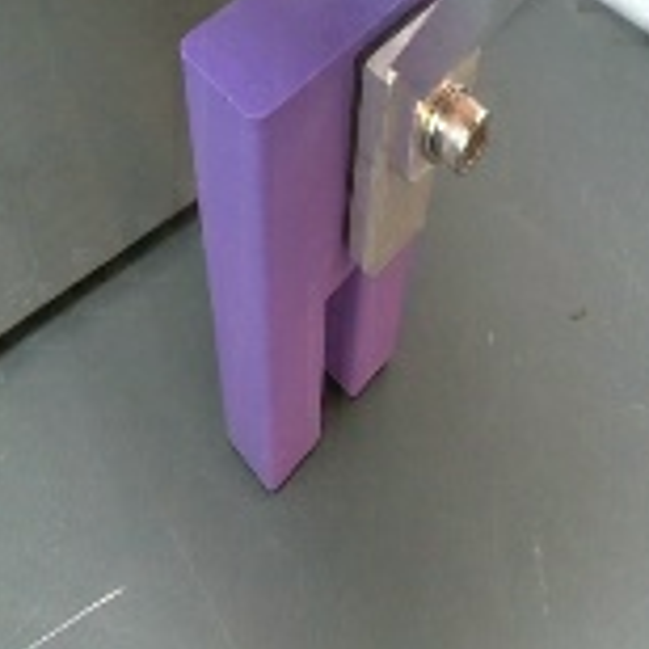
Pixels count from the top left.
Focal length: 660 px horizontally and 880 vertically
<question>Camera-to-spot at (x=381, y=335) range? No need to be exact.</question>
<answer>about 8 in</answer>
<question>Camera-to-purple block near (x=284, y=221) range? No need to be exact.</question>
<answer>about 5 in</answer>
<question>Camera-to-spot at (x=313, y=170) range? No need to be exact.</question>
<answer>about 5 in</answer>
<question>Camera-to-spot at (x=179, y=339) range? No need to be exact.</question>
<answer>about 8 in</answer>
